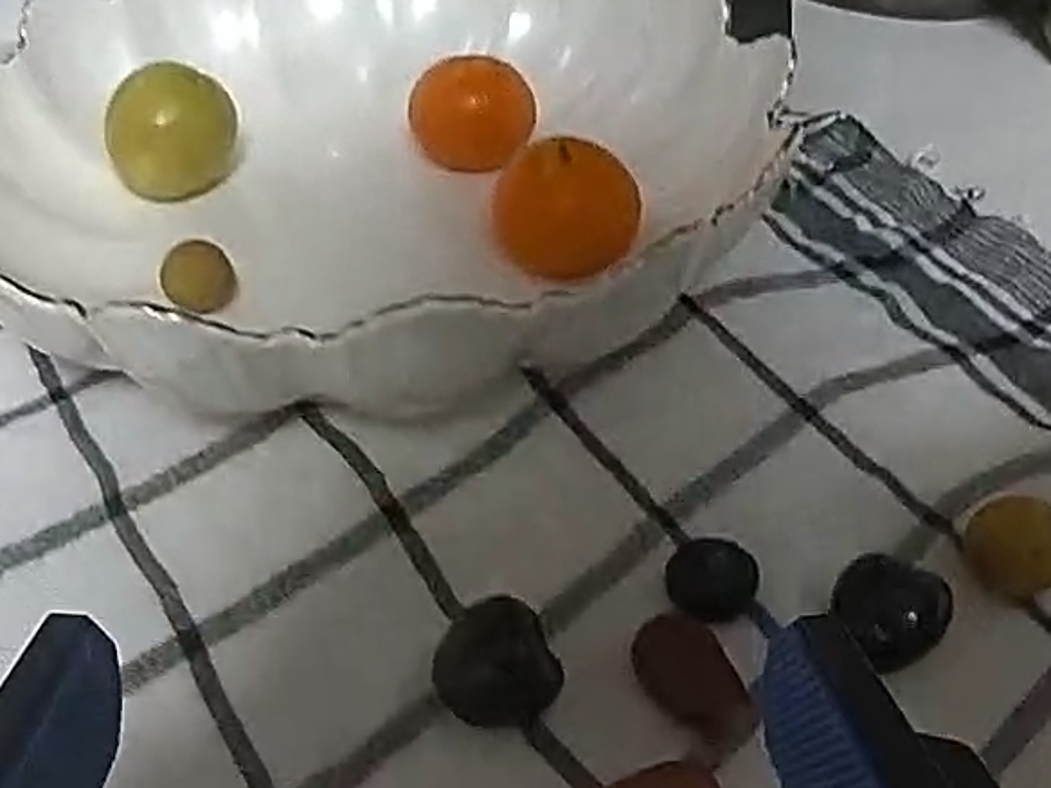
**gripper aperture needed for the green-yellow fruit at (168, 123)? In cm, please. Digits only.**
4.7

